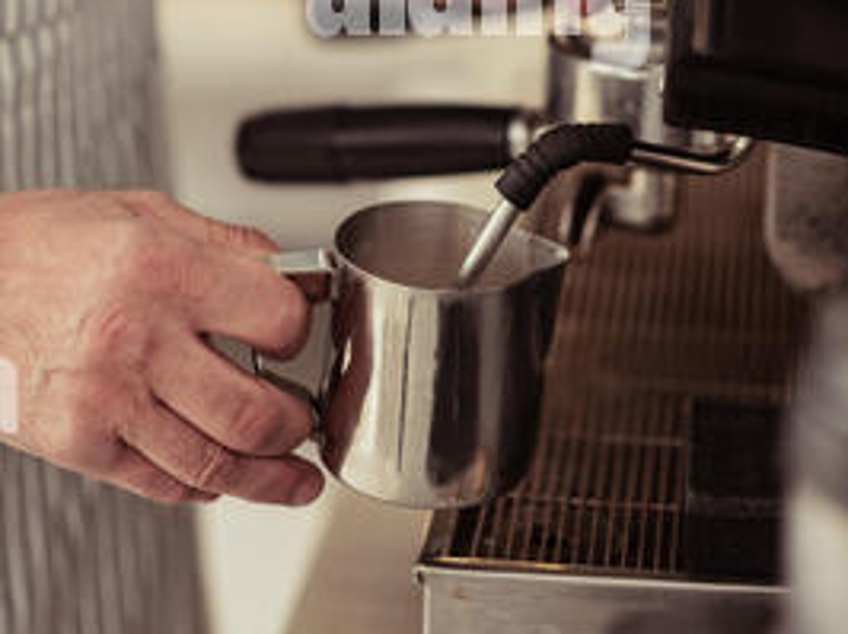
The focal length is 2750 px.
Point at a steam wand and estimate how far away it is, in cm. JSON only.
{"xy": [572, 157], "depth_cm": 94.4}
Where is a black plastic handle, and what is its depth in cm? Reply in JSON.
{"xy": [374, 141], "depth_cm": 116.2}
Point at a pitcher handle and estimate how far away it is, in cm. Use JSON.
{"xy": [314, 294], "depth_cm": 101.6}
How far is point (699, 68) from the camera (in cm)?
90.7
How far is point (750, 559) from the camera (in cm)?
102.0
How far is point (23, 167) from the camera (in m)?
1.367
